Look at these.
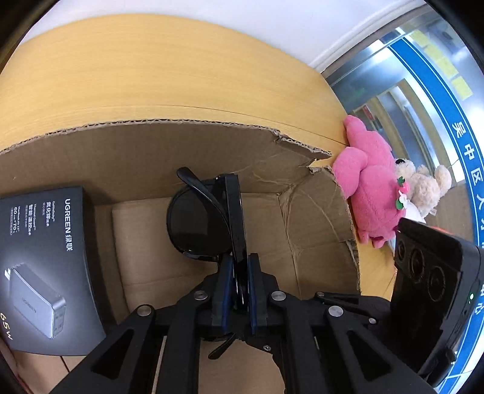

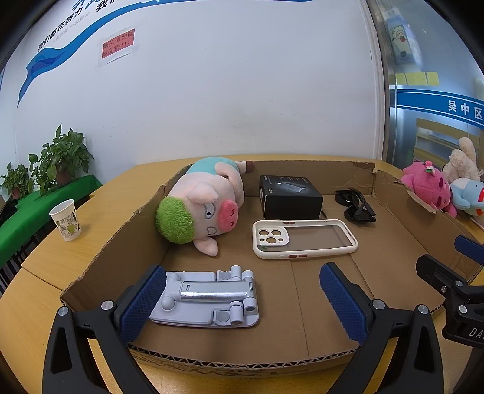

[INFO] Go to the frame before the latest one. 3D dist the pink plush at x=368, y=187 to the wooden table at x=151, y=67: 0.384 m
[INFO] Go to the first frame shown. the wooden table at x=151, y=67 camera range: 0.179 m
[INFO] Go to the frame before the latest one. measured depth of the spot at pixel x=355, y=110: 0.559 m
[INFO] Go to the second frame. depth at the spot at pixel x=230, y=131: 0.795 m
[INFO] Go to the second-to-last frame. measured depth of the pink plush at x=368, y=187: 0.257 m
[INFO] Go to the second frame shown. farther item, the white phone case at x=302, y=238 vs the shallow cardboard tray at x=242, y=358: the white phone case
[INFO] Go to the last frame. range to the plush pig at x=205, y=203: 0.202 m
